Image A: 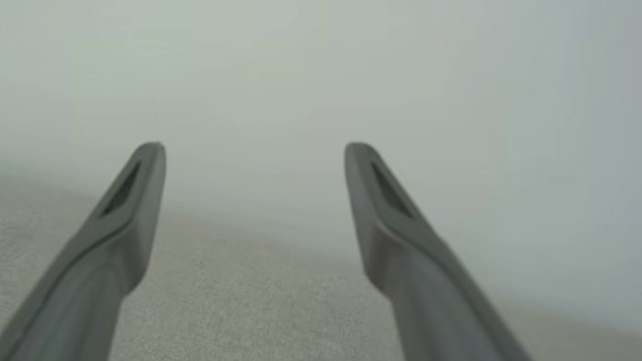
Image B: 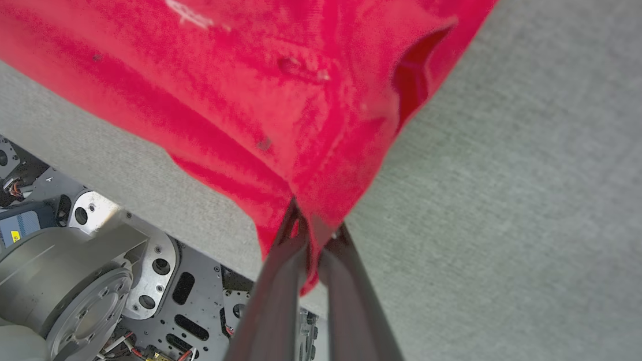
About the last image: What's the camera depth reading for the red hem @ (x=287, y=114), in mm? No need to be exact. 104 millimeters
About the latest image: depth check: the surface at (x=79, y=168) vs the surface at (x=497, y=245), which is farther the surface at (x=79, y=168)
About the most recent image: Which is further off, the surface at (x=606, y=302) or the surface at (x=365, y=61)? the surface at (x=606, y=302)
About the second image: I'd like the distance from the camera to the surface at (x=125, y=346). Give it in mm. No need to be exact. 406 millimeters
